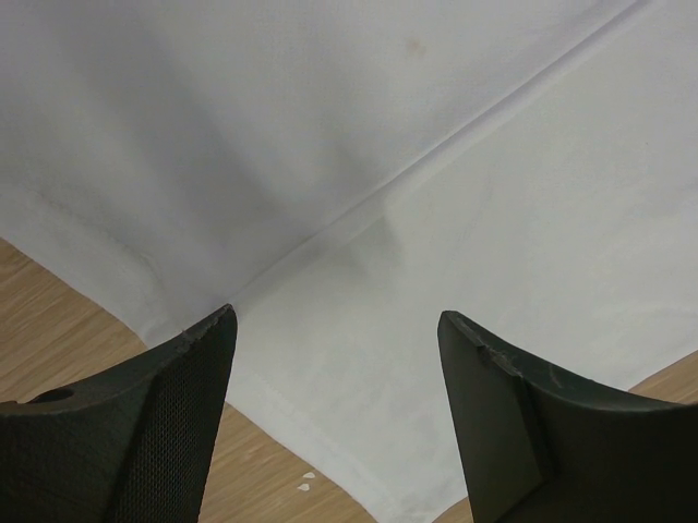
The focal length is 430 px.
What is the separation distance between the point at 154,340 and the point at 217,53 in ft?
0.373

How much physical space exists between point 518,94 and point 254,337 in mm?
145

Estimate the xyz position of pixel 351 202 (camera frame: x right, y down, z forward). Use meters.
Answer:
(0.001, -0.024, 0.167)

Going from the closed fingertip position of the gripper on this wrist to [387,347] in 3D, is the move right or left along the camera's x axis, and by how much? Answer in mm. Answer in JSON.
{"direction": "right", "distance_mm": 22}

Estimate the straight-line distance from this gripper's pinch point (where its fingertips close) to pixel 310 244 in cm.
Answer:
3.6

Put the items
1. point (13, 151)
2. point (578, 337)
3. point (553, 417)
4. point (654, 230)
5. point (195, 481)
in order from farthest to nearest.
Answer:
point (578, 337) → point (654, 230) → point (13, 151) → point (195, 481) → point (553, 417)

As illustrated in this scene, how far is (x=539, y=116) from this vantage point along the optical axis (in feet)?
0.548

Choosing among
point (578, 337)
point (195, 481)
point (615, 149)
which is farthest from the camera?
point (578, 337)

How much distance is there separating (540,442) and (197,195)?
12.9cm

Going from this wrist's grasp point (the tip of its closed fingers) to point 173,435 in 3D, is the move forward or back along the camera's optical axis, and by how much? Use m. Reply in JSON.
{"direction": "back", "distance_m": 0.057}

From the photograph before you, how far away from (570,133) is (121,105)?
0.167 metres

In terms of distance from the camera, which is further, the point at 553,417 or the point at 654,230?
the point at 654,230

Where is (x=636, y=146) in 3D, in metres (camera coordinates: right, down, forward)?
(0.125, -0.051, 0.184)

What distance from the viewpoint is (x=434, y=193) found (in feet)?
0.568

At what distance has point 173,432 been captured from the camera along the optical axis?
0.092m

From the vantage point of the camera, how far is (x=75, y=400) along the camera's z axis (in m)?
0.070

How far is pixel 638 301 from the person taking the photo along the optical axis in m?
0.234

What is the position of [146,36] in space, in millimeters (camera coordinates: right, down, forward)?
(-60, -67, 125)

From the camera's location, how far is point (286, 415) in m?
0.214

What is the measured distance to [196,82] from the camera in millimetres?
134

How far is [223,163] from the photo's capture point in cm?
14.8

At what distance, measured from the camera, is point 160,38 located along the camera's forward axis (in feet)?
0.415

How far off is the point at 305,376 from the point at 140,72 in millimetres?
142

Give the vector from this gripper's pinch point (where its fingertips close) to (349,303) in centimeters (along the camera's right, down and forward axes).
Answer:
(0.3, -0.1, 4.1)

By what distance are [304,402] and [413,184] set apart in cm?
12.0

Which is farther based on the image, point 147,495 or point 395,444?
point 395,444

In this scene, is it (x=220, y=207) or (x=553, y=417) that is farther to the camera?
(x=220, y=207)
